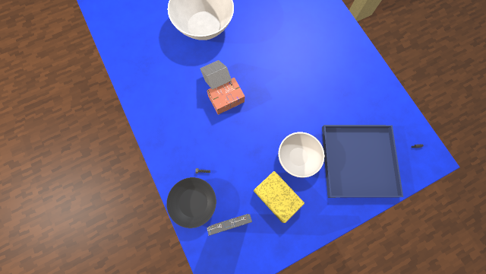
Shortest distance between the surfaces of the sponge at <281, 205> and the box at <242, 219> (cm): 5
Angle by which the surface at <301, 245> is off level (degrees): 0
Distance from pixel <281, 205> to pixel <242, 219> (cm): 15
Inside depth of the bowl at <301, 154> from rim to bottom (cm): 3
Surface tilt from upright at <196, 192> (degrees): 89
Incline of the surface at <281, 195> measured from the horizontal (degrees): 0
